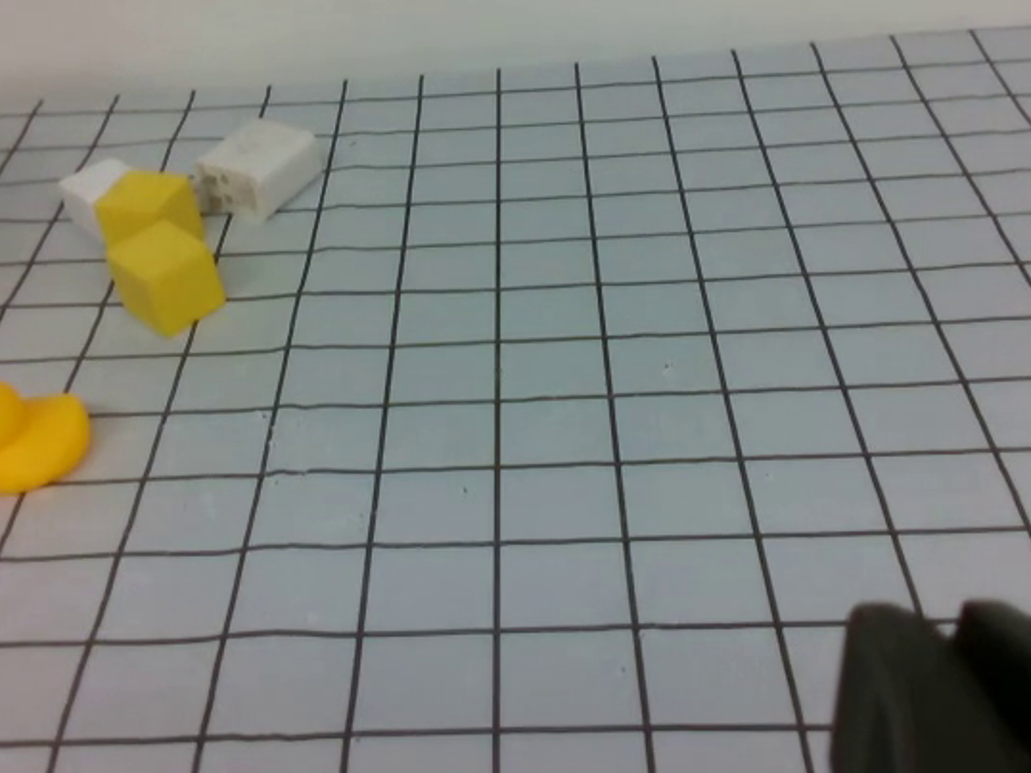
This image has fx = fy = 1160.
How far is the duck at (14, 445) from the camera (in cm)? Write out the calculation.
Real size ~ 4.0 cm
Edge pixels: (5, 494), (23, 398)
Size in the image = sqrt((23 - 5)**2 + (494 - 398)**2) = 98 px
Depth = focal length * real size / size in the image = 1160 * 4.0 / 98 = 47.3 cm
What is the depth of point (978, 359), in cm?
52.2
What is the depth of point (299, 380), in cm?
53.3
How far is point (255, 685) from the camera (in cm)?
41.0
